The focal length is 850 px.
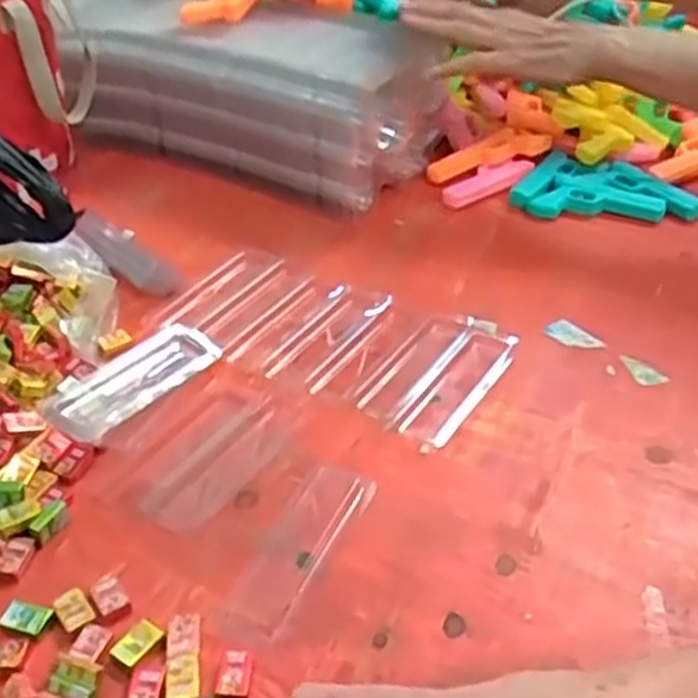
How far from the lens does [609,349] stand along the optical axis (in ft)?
2.124

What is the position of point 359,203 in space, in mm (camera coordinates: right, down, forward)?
(10, -139, 811)

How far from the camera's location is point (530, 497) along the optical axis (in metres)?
0.533

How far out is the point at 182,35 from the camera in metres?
0.879

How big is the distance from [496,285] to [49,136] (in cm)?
47.6

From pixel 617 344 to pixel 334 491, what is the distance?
260mm

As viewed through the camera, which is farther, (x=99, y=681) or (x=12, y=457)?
(x=12, y=457)

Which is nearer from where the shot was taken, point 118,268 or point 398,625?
point 398,625

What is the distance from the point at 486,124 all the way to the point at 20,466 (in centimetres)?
61.9

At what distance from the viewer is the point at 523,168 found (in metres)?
0.857

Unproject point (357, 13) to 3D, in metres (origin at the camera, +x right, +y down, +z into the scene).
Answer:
(0.009, -0.346, 0.883)

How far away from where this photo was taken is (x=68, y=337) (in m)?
0.649

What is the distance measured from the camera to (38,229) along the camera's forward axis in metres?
0.565

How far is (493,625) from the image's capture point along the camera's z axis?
0.462m

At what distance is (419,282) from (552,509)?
264 millimetres

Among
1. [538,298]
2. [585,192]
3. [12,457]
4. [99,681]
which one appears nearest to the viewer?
[99,681]

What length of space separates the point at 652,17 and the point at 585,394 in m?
0.634

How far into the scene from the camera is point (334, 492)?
0.535 metres

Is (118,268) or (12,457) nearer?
(12,457)

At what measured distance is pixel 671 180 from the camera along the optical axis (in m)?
0.838

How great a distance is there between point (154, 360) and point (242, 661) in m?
0.267

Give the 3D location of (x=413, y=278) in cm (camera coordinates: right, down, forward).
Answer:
(5.6, -6.1, 73.0)

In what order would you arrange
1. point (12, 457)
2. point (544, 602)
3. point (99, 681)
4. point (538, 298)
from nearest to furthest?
point (99, 681) < point (544, 602) < point (12, 457) < point (538, 298)
